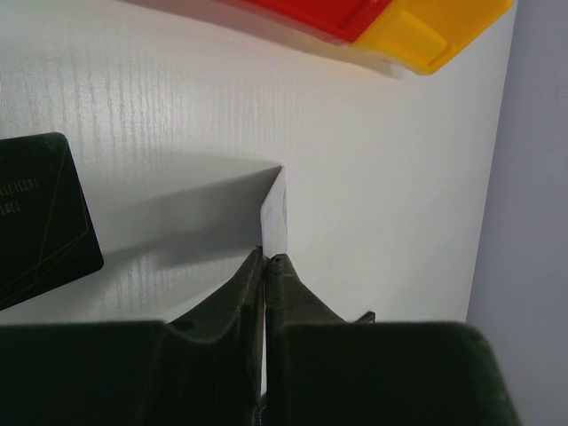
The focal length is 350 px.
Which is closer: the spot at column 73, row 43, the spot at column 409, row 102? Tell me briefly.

That's the spot at column 73, row 43.

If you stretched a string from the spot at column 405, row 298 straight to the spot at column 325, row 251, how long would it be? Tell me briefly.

Around 0.194 metres, point to point.

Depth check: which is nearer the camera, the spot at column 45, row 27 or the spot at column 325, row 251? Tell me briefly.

Looks like the spot at column 45, row 27.

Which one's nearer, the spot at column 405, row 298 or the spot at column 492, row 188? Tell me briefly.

The closer one is the spot at column 405, row 298.

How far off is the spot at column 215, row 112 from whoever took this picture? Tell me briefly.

About 0.163 metres.

